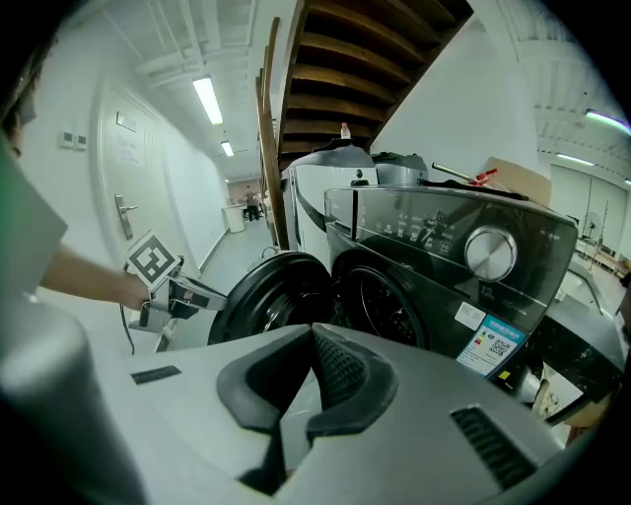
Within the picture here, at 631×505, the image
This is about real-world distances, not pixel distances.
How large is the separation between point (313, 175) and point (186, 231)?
1.95m

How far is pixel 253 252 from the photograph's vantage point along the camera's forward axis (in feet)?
7.44

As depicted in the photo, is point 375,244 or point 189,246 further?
point 189,246

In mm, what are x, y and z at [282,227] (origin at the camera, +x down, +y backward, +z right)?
(-272, -1805, -373)

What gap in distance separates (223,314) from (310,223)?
0.73 m

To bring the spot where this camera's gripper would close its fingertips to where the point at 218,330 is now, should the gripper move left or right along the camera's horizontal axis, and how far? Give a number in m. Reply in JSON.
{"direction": "left", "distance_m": 0.173}

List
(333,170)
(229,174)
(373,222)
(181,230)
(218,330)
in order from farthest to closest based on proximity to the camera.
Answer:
1. (229,174)
2. (181,230)
3. (333,170)
4. (373,222)
5. (218,330)

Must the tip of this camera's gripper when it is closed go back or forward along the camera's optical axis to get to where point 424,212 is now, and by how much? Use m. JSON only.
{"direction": "forward", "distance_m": 0.087}

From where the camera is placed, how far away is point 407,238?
0.23 metres

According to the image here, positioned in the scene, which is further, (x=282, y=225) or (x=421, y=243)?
(x=282, y=225)

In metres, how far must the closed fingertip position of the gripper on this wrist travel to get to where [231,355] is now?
0.06

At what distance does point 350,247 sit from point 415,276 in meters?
0.20

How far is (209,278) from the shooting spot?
1675 millimetres

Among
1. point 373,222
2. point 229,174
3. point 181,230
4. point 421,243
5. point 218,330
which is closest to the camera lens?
point 421,243

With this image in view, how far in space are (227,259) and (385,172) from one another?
2.37 metres

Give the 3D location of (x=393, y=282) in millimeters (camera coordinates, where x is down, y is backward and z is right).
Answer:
(72, -296, 175)

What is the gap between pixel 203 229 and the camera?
88.90 inches

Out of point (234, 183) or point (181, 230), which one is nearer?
point (181, 230)

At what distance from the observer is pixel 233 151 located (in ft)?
12.28

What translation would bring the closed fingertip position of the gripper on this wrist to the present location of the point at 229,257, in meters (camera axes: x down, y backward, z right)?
(0.083, -2.105, -1.331)

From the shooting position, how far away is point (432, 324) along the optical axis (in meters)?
0.21

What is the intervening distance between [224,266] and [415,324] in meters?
2.25

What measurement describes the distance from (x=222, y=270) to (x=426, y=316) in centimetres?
215.2

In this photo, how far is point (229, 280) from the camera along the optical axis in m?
1.59

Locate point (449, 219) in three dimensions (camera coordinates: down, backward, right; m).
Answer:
(-0.041, -0.160, 0.186)

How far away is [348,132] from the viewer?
874 mm

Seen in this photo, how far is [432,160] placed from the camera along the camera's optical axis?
1.13 m
